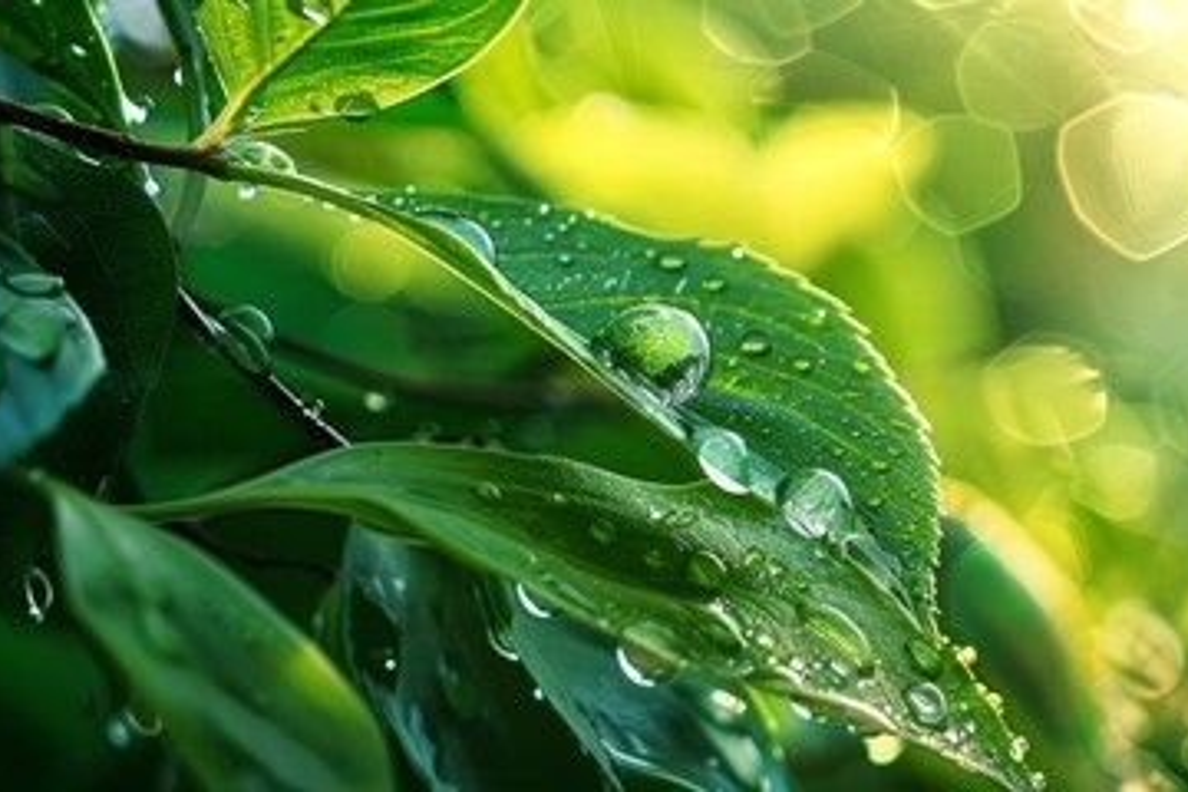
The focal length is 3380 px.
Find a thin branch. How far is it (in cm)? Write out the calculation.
Location: (259, 377)
Opposite edges: (179, 301), (344, 447)
Size in the image = √((344 - 179)² + (447 - 301)²) = 220 px
True size ≈ 2.4 cm
Distance from the camera = focal length · true size / size in the image = 3380 · 2.4 / 220 = 36.9 cm
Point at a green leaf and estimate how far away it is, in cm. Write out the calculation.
Location: (727, 367)
Opposite edges: (397, 196), (938, 526)
Size in the image = √((938 - 397)² + (526 - 196)²) = 634 px
True size ≈ 6.7 cm
Distance from the camera = focal length · true size / size in the image = 3380 · 6.7 / 634 = 35.7 cm
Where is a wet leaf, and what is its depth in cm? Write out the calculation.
Location: (87, 265)
Opposite edges: (21, 133), (146, 400)
Size in the image = √((146 - 21)² + (400 - 133)²) = 295 px
True size ≈ 3.0 cm
Distance from the camera = focal length · true size / size in the image = 3380 · 3.0 / 295 = 34.4 cm
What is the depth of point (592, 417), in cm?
52.4
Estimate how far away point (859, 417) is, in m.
0.356
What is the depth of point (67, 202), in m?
0.344
